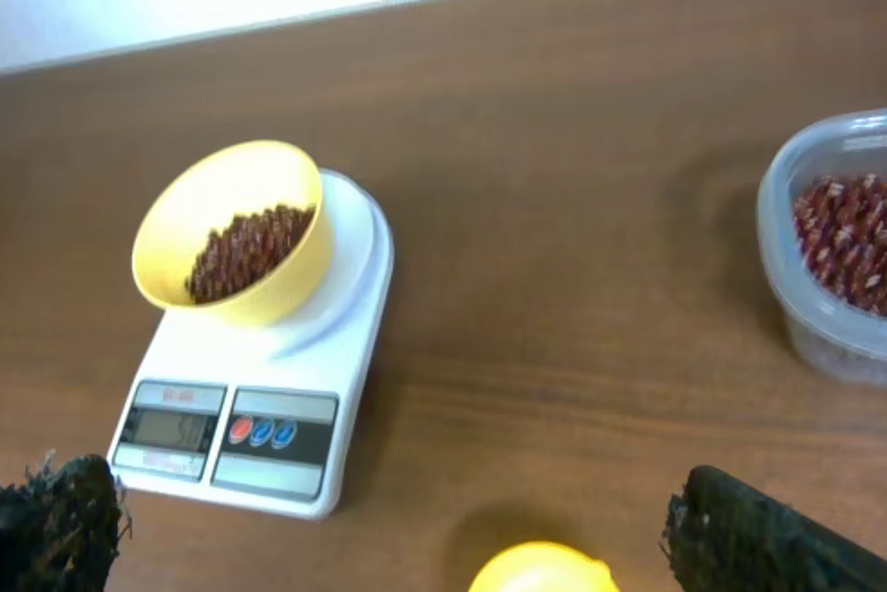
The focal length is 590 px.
(1) What is the fingertip distance to the small yellow scoop at (542, 572) (cm)?
Solution: Around 17.2 cm
(2) Fingertip proximity: the pale yellow bowl at (256, 176) or the white scale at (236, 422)?
Solution: The white scale
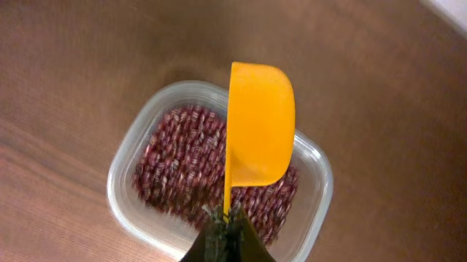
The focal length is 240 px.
(3) What is the fingertip distance to the yellow scoop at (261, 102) (cm)?
Solution: Around 4.9 cm
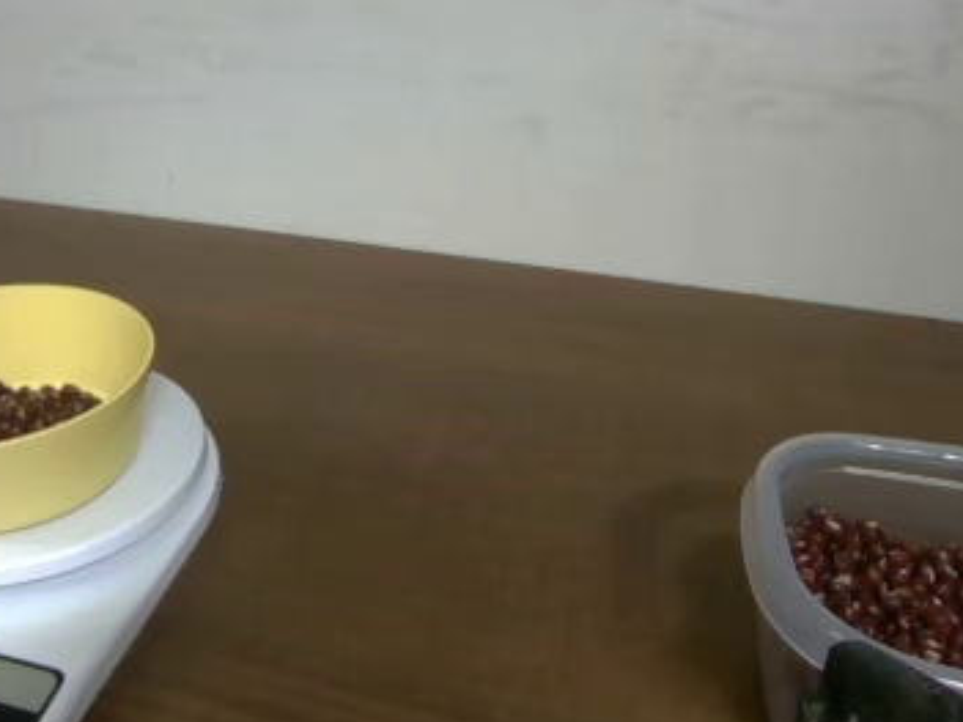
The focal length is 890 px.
(4) What is the fingertip distance to the pale yellow bowl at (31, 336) (cm)?
Solution: Around 32.4 cm
